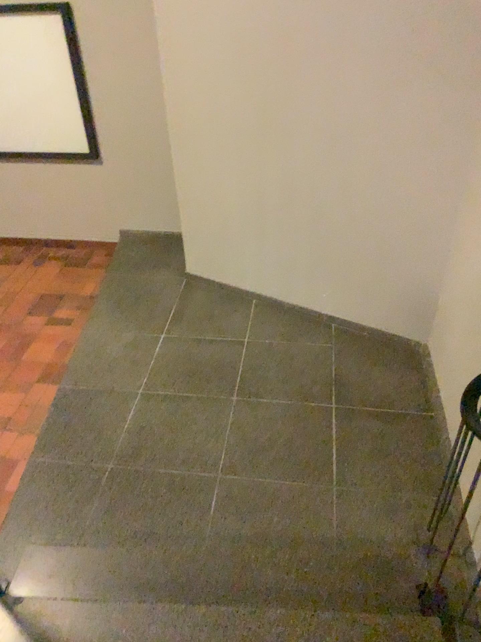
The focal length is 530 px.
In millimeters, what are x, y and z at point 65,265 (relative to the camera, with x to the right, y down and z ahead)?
(-1540, -426, 4719)

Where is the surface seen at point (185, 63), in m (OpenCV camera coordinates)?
(-0.33, -1.51, 3.22)

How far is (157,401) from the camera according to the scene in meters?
3.16

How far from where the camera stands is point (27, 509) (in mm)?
2602

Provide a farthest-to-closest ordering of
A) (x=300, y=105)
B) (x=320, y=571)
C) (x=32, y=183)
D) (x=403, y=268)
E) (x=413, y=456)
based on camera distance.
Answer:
(x=32, y=183) → (x=403, y=268) → (x=300, y=105) → (x=413, y=456) → (x=320, y=571)

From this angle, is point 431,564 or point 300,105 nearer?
point 431,564

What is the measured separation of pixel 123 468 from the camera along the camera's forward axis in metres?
2.77

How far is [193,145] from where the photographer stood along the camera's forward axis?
3512mm

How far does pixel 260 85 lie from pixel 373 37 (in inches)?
27.2

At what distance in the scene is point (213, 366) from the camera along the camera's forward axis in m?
3.38

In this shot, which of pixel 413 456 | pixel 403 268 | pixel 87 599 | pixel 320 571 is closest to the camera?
pixel 87 599

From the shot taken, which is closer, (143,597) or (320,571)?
(143,597)

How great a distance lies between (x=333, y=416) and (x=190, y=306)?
4.61 feet

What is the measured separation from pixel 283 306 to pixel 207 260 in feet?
2.20

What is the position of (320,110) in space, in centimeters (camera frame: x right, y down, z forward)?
(45, -112, 294)

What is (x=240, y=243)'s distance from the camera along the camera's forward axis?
3758mm

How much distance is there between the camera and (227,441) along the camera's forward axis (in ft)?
9.51

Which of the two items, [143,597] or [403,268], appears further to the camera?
[403,268]

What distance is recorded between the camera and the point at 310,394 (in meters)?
3.16

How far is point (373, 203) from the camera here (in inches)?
121

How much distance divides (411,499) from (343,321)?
1356mm

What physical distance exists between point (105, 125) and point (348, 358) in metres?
2.65

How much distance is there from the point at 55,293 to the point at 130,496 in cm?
227
